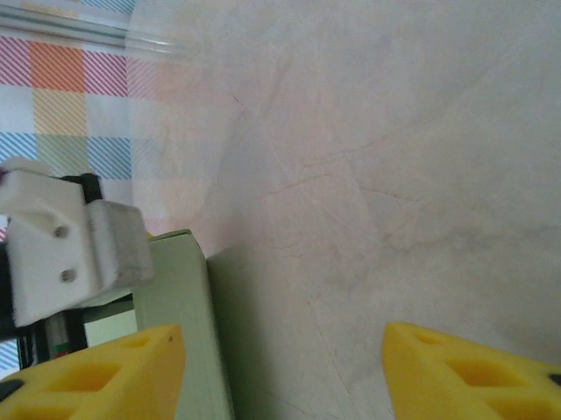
Point 283,336 is at a depth of 7.7 inches.
Depth-wise, of point 300,203 and point 486,96, the nearer is point 486,96.
The range from the camera to point 230,214 is 10.0 inches.
The segment joining point 353,356 and point 486,96 has a length of 4.3 inches.
Comparing point 403,87 and point 353,356, the more distant object is point 353,356.
The straight-line distance between point 403,87 and point 283,336 is 5.7 inches.
The distance from the camera to point 102,217 is 6.0 inches.
Straight-line distance, point 300,203 to point 102,217: 3.6 inches.
